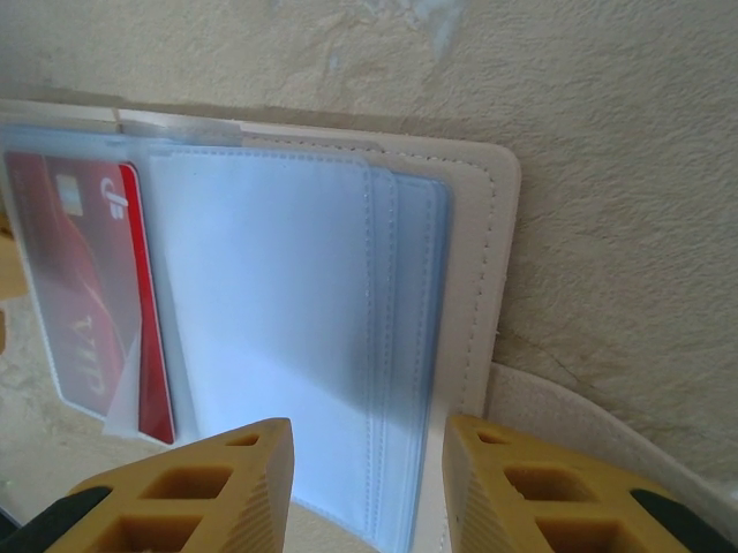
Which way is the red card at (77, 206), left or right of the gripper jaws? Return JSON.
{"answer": "left"}
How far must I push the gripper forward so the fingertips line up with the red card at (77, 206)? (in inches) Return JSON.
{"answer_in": 2.0}
